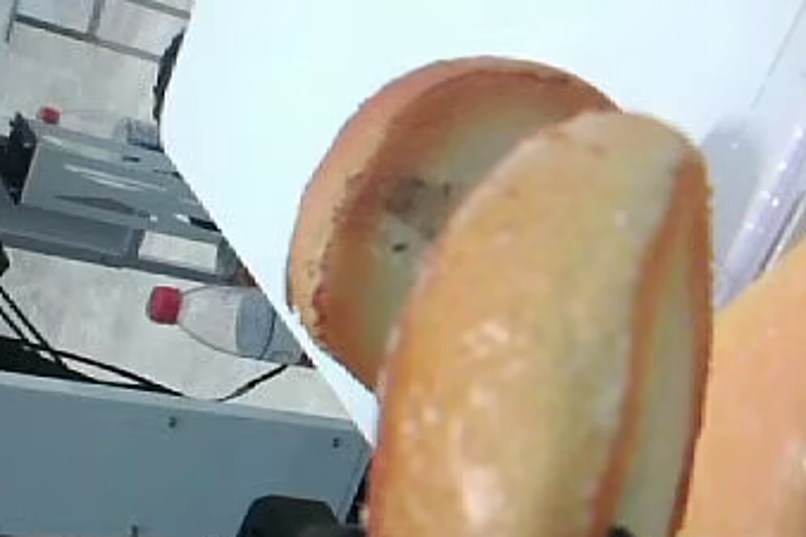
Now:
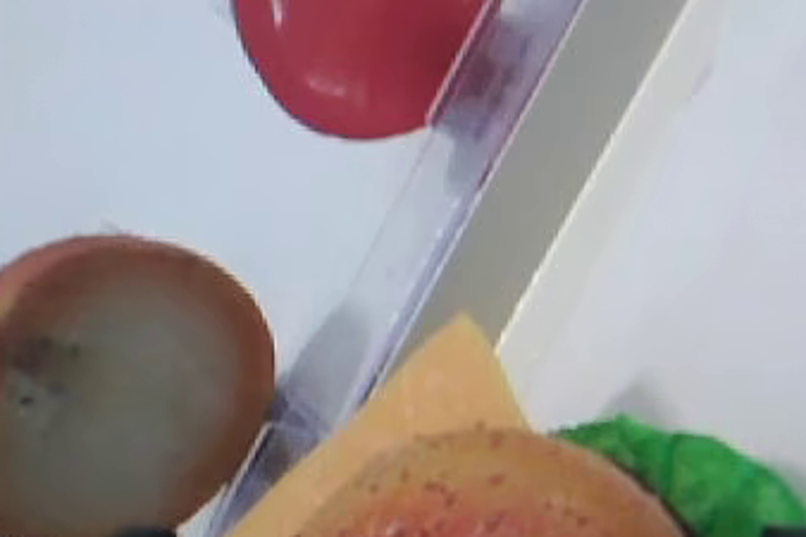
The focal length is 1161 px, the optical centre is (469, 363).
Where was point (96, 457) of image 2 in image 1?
hidden
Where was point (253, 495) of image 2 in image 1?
hidden
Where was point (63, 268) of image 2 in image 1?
[431, 95]
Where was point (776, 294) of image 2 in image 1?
out of view
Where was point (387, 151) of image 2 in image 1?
out of view
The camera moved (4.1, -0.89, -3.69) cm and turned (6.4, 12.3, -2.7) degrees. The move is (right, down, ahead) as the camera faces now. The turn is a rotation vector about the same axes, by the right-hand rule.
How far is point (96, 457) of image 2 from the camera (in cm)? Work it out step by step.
Same point in image 1: hidden, so can't triangulate
Depth ≈ 32.4 cm
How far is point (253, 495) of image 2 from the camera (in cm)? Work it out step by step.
Same point in image 1: hidden, so can't triangulate
Depth ≈ 35.9 cm
